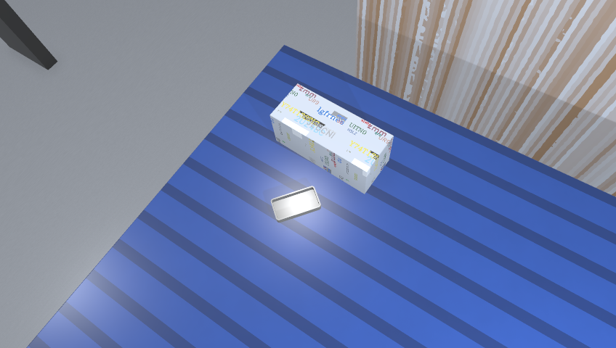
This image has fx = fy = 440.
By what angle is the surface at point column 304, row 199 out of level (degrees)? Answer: 0 degrees.
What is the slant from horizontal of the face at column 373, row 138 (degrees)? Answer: 0 degrees.
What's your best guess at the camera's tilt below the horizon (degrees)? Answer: 63 degrees.
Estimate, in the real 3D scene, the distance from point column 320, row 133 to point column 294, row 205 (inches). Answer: 4 inches.
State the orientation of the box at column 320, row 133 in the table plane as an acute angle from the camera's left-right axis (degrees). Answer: 36 degrees.
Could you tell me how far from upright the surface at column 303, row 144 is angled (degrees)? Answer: 0 degrees.
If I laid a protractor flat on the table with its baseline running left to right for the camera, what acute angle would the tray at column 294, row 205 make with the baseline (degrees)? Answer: 18 degrees.
